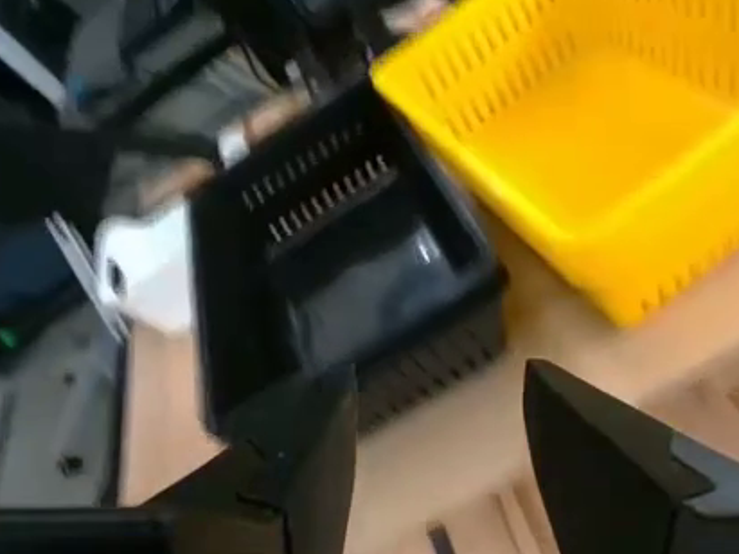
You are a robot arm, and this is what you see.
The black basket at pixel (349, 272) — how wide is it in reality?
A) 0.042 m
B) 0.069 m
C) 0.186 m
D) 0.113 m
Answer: D
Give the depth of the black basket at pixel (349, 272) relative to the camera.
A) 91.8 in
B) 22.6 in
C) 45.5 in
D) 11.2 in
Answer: D
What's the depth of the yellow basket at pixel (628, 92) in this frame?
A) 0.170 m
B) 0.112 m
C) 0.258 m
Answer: C
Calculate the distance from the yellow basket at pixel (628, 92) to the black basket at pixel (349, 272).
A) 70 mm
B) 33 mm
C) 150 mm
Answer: C
